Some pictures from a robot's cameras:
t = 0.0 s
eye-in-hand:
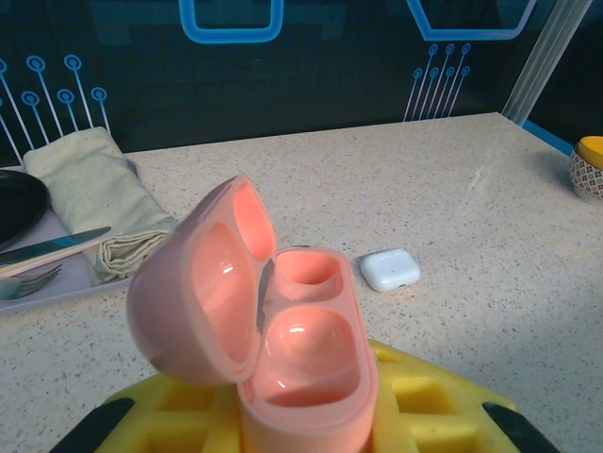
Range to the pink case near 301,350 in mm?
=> 67
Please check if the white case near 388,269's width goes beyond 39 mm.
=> yep
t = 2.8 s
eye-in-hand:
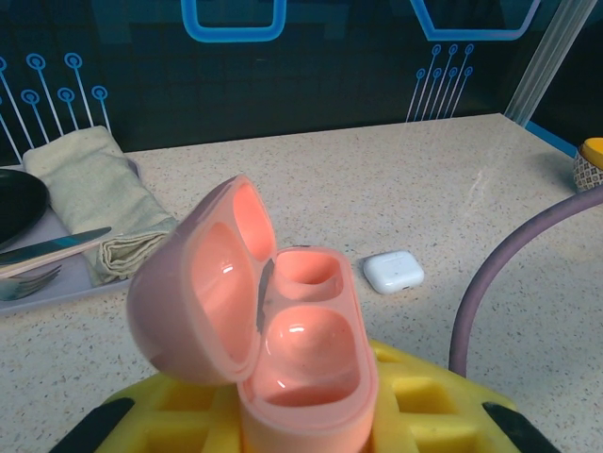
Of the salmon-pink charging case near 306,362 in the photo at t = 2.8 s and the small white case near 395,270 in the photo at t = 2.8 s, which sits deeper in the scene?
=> small white case
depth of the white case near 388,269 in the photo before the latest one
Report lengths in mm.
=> 376
